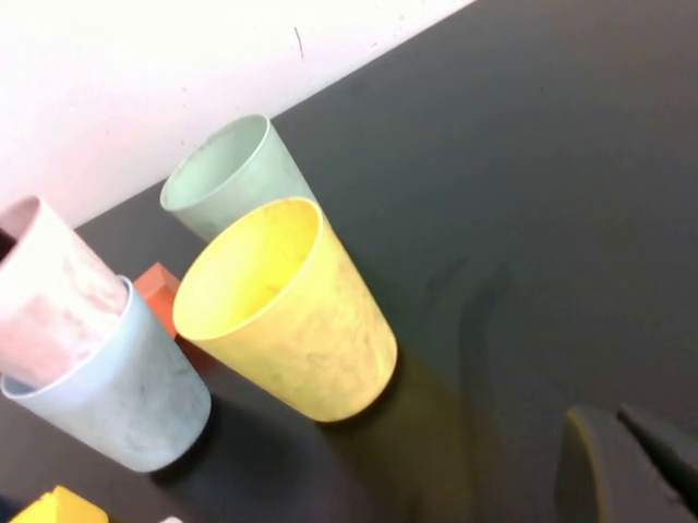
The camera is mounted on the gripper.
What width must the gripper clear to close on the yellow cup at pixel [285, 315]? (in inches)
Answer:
2.7in.
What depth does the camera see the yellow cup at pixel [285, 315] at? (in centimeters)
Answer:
25.1cm.
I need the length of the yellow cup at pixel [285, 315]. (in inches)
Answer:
4.1in.
